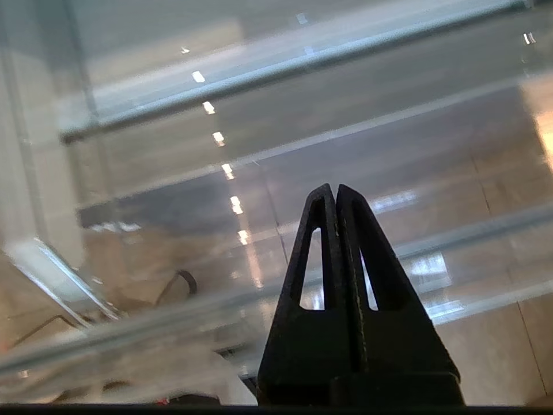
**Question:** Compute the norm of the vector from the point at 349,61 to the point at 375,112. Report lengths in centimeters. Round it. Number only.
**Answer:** 5

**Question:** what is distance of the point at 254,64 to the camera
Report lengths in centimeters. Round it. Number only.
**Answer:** 31

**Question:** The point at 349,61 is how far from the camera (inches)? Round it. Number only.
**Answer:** 13

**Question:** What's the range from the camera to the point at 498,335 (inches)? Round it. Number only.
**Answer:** 40

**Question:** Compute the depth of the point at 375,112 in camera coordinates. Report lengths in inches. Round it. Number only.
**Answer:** 13

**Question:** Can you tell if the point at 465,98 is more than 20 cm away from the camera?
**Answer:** Yes

